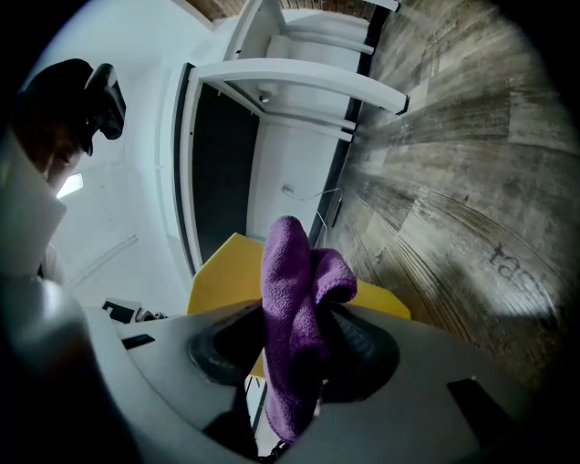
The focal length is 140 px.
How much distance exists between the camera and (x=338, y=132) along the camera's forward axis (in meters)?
0.85

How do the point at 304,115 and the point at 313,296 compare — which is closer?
the point at 313,296

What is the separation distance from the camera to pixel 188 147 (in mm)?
396

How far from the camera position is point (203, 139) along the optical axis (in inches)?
19.04

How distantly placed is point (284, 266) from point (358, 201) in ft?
1.75

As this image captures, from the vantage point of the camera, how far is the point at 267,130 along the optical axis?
956 millimetres

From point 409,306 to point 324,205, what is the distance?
106.9cm

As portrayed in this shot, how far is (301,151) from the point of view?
1002mm

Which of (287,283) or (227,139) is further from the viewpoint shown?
(227,139)

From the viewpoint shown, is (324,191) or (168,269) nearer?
(324,191)

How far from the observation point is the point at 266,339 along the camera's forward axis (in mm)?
79

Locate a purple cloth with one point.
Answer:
(290, 291)

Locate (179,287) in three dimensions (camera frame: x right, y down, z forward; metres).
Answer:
(-2.355, 1.169, 2.351)

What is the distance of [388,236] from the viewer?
27.1 centimetres

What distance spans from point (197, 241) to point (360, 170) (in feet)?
2.83

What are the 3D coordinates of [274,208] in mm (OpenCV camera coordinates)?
(-138, -218, 1248)

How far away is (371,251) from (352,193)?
1.265 feet

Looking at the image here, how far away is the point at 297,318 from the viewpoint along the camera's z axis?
0.261ft
